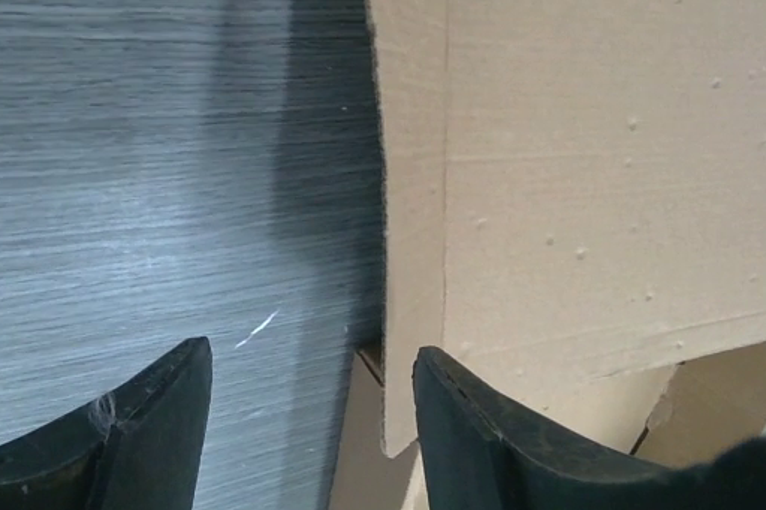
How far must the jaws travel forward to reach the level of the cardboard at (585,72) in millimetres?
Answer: 117 millimetres.
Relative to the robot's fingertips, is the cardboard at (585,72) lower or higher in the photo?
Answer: Higher.
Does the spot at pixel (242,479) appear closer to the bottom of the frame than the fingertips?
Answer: Yes.
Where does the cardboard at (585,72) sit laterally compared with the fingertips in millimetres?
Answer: Right by 103 millimetres.
